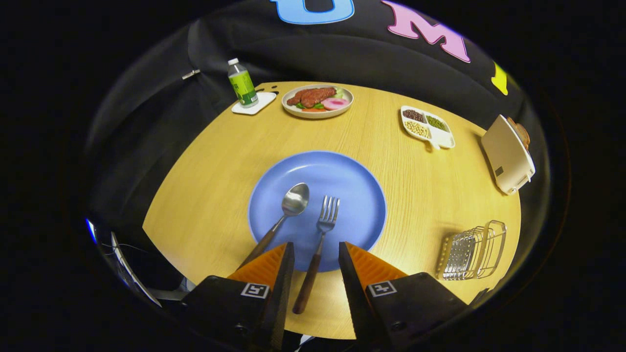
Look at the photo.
0.5 m: is pixel (x=385, y=187) farther than that from the camera?

No

Now find how far pixel (x=404, y=174) is from the spoon located at (x=285, y=212). (Unit: metres) Roughly is fine. Number only.

0.23

How distant is pixel (x=371, y=98) from the fork located at (x=320, y=240)? (Unit: metres) Roughly is fine. Number only.

0.52

Taking depth into account, what's the distance between pixel (x=370, y=261) and pixel (x=324, y=241)? (Unit: metres) Roughly is fine. Number only.

0.11

What distance is pixel (x=324, y=241) from the camera at? (Unit: metres) Roughly is fine. Number only.

0.21

Estimate the true distance between pixel (x=385, y=187) and pixel (x=259, y=97). (Unit: metres) Roughly is fine. Number only.

0.55

depth of the fork located at (x=320, y=240)
(Unit: metres) Roughly is fine. Number only.

0.21

